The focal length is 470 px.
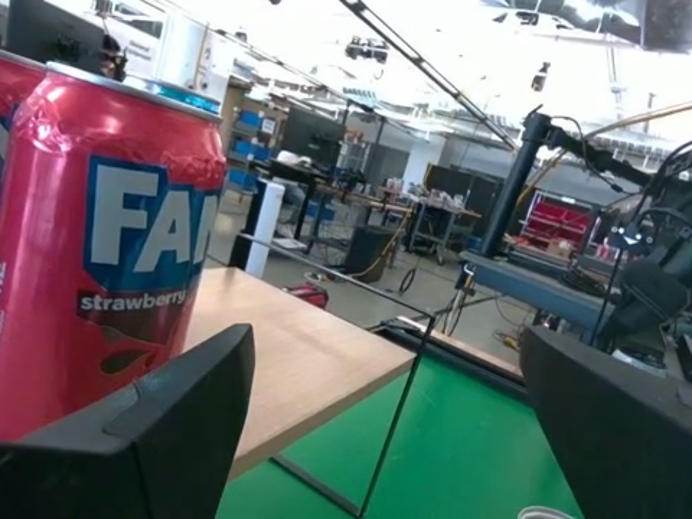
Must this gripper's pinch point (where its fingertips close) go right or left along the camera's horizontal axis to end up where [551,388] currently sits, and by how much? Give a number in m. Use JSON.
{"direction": "right", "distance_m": 0.031}

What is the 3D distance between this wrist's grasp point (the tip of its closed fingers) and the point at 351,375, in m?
0.189

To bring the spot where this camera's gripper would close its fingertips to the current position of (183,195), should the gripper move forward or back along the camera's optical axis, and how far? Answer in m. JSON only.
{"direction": "forward", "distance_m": 0.033}

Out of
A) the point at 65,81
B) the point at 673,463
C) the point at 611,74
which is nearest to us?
the point at 673,463

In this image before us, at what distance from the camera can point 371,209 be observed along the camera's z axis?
4.189 m

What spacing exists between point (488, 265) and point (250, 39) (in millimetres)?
3814

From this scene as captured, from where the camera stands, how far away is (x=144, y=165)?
132 mm

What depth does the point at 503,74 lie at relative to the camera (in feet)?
13.604

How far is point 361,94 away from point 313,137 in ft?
3.108

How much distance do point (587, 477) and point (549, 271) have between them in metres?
1.333

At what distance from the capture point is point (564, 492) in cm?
49.3

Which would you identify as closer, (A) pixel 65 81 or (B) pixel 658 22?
(A) pixel 65 81

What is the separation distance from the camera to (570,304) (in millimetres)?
1122

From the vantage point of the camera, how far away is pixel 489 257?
3.998 ft

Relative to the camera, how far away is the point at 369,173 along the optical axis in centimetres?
449.3

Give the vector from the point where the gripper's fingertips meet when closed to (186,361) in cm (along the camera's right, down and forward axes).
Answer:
(-3.9, -0.2, -2.6)

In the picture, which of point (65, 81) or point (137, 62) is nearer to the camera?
point (65, 81)

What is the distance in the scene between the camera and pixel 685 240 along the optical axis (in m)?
0.470

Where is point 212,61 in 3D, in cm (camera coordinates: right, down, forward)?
(-119.1, -177.0, 417.0)

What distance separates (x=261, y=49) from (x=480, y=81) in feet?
6.567

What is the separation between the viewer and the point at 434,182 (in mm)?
4458

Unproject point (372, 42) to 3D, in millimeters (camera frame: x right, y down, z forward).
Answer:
(245, -1992, 4291)

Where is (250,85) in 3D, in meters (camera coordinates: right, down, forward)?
(-0.876, -1.586, 4.269)

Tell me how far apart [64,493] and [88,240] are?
4.04 inches

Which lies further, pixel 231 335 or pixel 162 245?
pixel 162 245

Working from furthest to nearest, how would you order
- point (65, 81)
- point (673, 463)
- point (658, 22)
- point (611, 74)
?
point (611, 74)
point (658, 22)
point (65, 81)
point (673, 463)

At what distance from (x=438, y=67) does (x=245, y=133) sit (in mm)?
1844
